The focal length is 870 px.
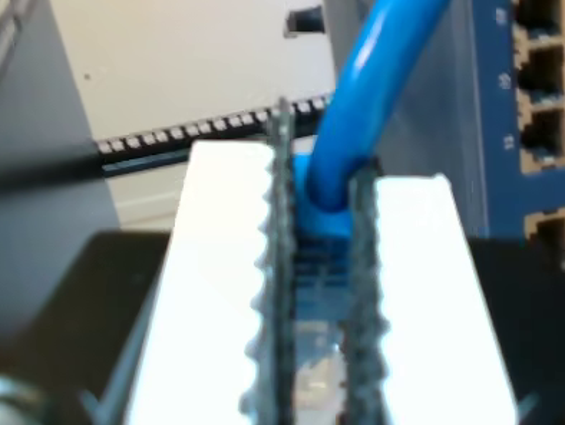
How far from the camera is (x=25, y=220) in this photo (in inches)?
15.33

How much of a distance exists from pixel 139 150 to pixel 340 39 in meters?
0.547

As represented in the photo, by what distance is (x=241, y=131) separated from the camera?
0.883 meters

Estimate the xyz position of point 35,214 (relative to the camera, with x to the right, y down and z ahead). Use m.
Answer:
(-0.112, 0.001, 0.408)

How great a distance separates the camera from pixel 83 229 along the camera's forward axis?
0.510 m

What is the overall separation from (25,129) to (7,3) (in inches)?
2.68

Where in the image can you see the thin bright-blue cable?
(400,17)

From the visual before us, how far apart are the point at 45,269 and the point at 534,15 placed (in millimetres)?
284

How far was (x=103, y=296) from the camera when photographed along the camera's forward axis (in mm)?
89

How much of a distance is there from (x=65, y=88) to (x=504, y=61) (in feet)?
1.327

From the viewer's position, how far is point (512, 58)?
180 millimetres

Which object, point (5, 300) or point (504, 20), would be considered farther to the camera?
point (5, 300)

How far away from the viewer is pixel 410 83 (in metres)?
0.245

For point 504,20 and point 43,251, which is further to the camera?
point 43,251

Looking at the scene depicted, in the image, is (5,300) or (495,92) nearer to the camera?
(495,92)

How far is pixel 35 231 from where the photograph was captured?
40.2 centimetres

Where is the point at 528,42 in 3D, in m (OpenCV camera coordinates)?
(0.051, -0.035, 0.178)

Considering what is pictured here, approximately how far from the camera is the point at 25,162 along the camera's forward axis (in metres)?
0.413
